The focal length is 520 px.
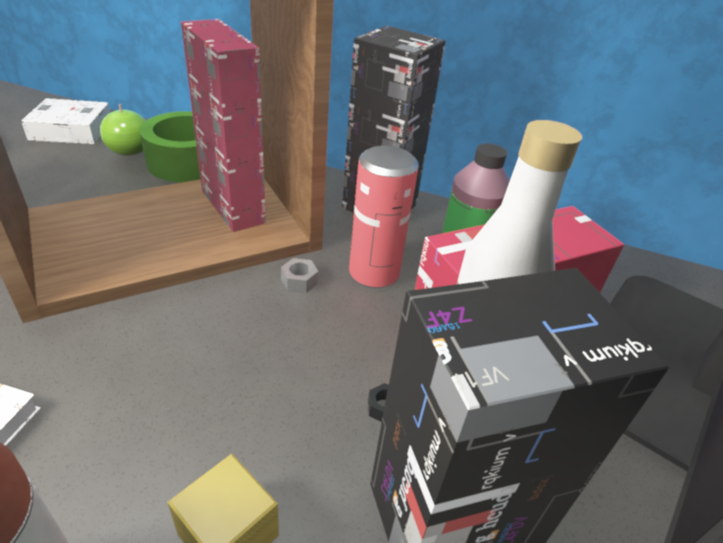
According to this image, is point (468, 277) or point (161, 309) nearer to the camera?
point (468, 277)

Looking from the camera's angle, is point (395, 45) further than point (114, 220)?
No

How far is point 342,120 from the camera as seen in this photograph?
2.642 ft

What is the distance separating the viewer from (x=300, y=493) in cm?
35.5

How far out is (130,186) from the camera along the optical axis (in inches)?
24.88

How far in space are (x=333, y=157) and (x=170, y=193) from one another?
31.9cm

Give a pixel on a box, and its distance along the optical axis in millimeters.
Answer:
(503, 406), 204 millimeters

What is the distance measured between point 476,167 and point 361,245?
0.141 meters

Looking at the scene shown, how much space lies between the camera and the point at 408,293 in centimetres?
24.7

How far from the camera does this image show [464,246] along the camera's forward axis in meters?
0.447

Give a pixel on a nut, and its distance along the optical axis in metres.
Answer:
(299,270), 0.526 metres

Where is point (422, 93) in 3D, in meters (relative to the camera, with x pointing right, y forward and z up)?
(0.062, 0.531, 0.182)

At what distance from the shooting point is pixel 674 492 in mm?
379

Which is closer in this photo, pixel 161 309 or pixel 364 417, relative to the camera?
pixel 364 417

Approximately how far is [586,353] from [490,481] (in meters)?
0.076

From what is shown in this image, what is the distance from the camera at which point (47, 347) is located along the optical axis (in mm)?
433

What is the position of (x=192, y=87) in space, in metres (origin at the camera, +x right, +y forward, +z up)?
(-0.169, 0.519, 0.184)

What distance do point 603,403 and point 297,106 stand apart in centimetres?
37.8

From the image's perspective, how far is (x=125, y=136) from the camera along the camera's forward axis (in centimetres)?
65.4
